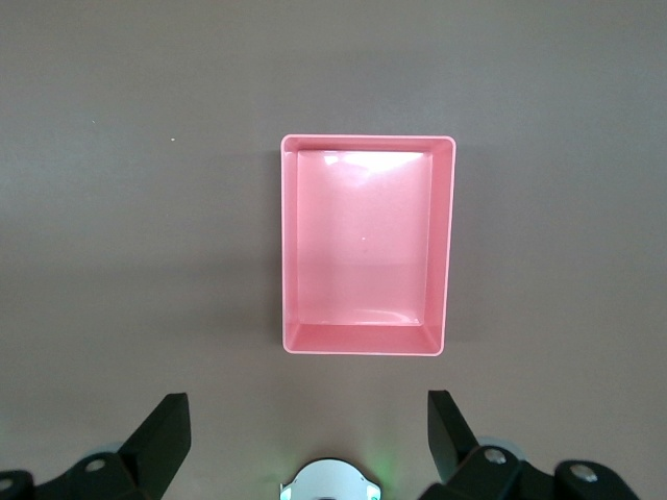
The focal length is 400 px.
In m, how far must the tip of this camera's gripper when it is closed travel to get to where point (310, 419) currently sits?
0.63

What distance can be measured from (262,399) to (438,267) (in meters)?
0.40

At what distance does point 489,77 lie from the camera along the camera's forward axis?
24.51 inches

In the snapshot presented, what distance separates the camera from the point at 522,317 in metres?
0.69

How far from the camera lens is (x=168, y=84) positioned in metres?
0.64

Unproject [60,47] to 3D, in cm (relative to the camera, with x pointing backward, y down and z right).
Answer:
(-63.3, -32.4, -43.5)

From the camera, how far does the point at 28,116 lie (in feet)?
2.14

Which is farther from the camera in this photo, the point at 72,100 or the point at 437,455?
the point at 72,100

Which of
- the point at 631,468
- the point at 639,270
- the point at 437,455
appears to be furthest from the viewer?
the point at 631,468

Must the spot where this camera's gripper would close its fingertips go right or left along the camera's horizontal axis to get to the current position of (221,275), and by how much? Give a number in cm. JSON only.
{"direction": "left", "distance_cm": 18.6}

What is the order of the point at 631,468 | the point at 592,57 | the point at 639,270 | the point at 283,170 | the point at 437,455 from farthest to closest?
1. the point at 631,468
2. the point at 639,270
3. the point at 592,57
4. the point at 283,170
5. the point at 437,455

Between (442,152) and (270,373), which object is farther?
(270,373)

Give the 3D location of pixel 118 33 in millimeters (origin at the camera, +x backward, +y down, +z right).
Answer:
(-627, -342, -342)

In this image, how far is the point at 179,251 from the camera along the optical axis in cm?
68.8

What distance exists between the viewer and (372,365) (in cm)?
71.4

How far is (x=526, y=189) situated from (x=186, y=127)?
0.56 metres

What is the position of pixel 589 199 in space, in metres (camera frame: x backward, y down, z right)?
(-0.651, -0.085, 0.413)

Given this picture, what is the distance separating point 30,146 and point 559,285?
3.001 feet

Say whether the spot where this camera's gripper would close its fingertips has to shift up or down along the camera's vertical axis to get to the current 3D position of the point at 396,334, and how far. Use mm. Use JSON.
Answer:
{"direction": "down", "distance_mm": 78}

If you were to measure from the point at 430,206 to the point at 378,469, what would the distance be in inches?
19.54

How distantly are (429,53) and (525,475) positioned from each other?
2.100 ft

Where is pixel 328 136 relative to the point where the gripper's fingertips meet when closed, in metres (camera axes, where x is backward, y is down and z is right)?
(-0.394, -0.218, 0.001)

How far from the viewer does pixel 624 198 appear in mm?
649

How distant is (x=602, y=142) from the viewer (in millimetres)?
634

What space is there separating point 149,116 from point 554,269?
71.5 centimetres

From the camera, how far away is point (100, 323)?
2.350 feet

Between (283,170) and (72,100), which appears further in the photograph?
(72,100)
